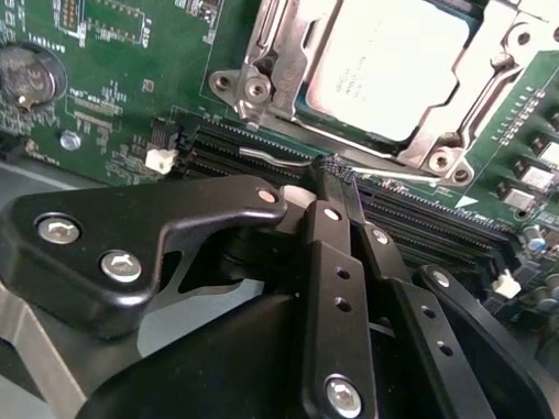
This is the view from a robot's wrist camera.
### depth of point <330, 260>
About 3.7 inches

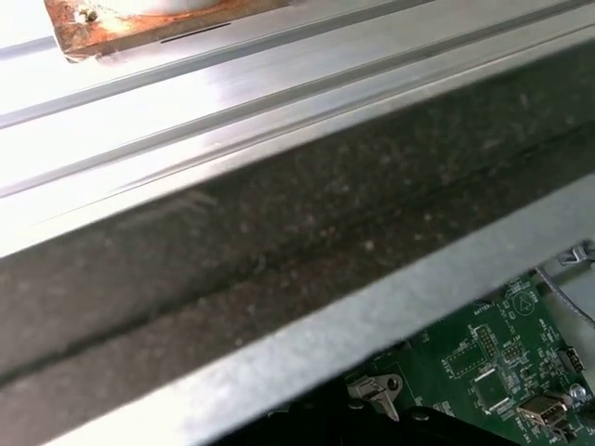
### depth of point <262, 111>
About 8.5 inches

